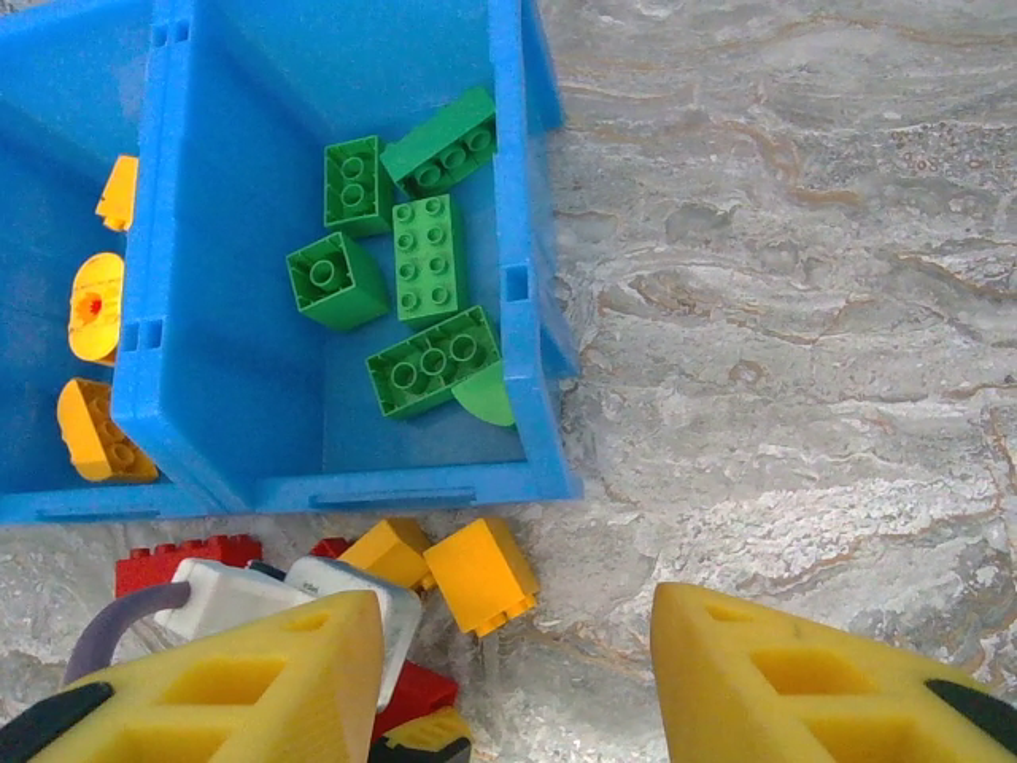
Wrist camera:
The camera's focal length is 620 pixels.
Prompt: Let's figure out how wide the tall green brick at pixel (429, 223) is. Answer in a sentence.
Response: The real-world width of the tall green brick at pixel (429, 223) is close to 0.034m.

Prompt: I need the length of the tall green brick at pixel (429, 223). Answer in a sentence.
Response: Physically, the tall green brick at pixel (429, 223) is about 0.065m in length.

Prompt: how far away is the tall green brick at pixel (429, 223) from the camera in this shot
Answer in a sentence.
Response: Seen from the camera, the tall green brick at pixel (429, 223) lies at a depth of 0.314m.

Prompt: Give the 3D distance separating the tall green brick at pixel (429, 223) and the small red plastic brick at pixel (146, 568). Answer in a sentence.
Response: The 3D distance between the tall green brick at pixel (429, 223) and the small red plastic brick at pixel (146, 568) comes to 0.223m.

